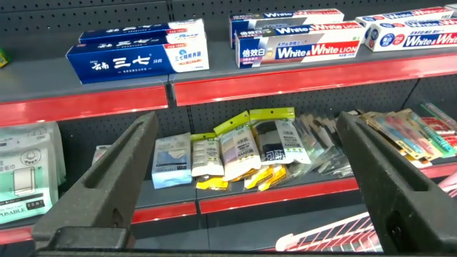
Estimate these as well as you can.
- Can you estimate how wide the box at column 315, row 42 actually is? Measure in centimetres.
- I'd put it at 6.3 centimetres.
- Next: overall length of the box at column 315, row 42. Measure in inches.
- around 9.0 inches
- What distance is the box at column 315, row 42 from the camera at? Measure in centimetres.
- It's 41.5 centimetres away.
